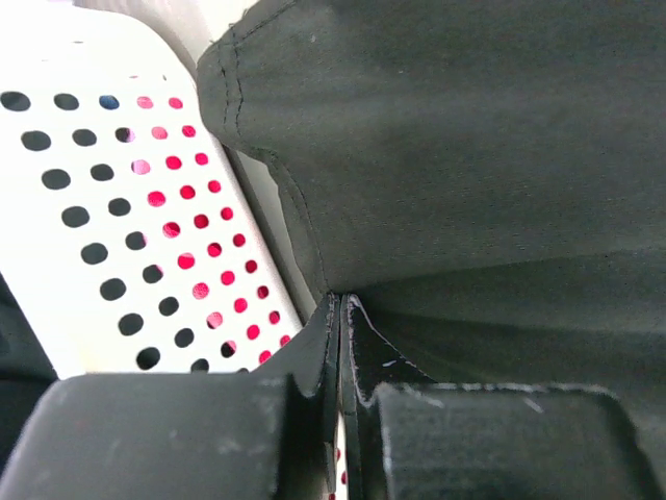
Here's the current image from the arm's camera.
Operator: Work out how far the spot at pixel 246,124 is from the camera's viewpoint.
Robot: Roughly 133 millimeters.
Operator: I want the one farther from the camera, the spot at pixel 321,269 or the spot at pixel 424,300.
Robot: The spot at pixel 321,269.
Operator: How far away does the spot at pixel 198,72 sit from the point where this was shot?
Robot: Roughly 138 millimeters.
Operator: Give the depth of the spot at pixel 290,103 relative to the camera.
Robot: Roughly 122 millimeters.
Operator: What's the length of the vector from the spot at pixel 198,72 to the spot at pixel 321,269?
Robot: Roughly 80 millimeters.
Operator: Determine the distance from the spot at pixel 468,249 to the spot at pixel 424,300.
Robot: Roughly 25 millimeters.
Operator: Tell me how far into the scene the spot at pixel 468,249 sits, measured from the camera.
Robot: Roughly 106 millimeters.
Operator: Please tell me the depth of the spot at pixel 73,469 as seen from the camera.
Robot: Roughly 30 millimeters.
